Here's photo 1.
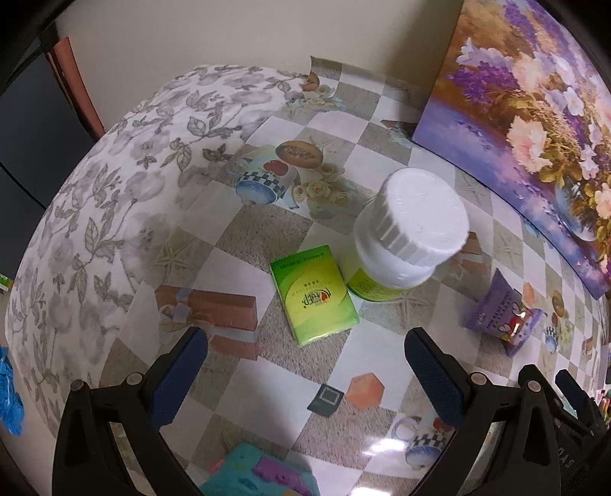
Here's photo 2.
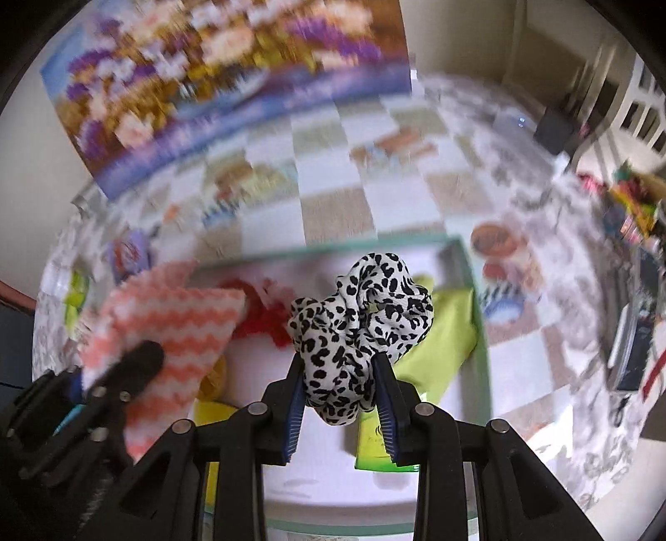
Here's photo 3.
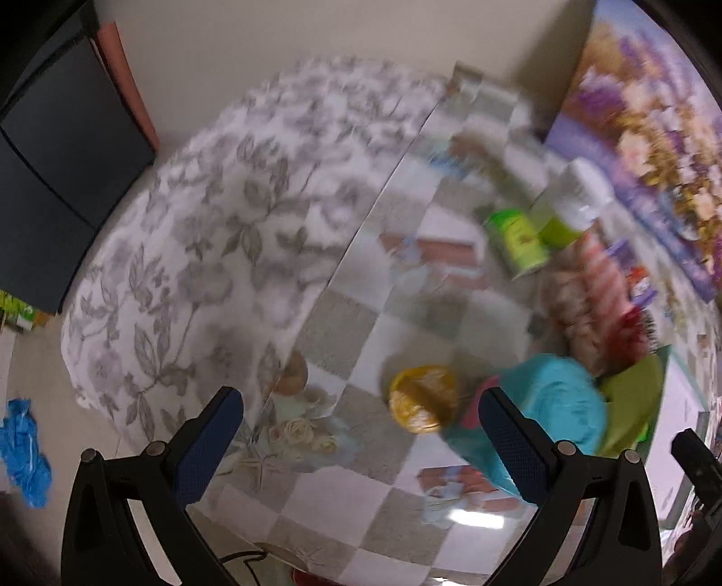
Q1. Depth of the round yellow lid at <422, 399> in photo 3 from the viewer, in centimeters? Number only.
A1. 20.1

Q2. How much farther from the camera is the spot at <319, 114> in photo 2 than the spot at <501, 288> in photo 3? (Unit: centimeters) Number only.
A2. 5.2

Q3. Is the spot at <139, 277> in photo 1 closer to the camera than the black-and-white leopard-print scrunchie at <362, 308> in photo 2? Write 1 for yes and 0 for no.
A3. 0

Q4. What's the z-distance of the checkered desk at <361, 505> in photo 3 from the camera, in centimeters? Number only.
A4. 17.9

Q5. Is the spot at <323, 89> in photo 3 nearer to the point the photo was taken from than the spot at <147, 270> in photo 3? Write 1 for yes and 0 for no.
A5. 0

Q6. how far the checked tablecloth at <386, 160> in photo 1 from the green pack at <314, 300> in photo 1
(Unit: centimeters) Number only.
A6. 18.6

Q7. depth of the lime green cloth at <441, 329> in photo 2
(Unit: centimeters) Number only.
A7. 17.6

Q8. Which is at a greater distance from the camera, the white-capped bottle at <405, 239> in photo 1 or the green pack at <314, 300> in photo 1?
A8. green pack

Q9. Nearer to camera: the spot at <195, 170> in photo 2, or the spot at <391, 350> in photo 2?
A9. spot at <391, 350> in photo 2

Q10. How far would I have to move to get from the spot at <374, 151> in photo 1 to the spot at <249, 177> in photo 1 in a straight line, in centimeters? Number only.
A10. 14.5

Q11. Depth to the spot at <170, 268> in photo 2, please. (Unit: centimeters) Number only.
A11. 15.7

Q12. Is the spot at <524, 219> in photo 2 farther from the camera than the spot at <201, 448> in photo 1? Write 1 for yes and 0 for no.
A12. 1

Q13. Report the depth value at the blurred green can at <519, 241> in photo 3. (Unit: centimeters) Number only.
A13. 22.4

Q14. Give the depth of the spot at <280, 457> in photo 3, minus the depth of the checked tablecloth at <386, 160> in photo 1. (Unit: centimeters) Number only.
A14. -5.0

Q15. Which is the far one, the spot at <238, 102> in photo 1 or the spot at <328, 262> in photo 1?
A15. spot at <238, 102> in photo 1

